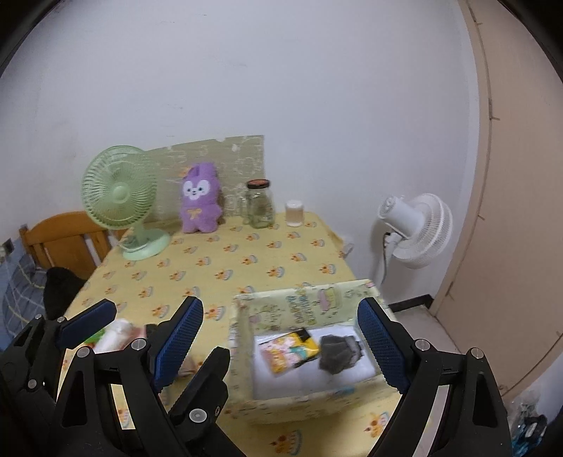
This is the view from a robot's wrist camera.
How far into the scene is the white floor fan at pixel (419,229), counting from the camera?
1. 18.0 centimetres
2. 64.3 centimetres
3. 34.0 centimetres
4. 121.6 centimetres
2
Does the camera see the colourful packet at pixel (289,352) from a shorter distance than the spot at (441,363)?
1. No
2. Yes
1
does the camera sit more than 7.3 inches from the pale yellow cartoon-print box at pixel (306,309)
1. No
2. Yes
2
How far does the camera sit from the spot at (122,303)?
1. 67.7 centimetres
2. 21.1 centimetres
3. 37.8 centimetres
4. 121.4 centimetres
3
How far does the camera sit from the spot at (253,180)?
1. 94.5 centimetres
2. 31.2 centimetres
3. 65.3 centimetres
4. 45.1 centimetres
3
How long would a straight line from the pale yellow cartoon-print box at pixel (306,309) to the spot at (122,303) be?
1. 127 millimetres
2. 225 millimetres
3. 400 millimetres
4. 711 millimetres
3
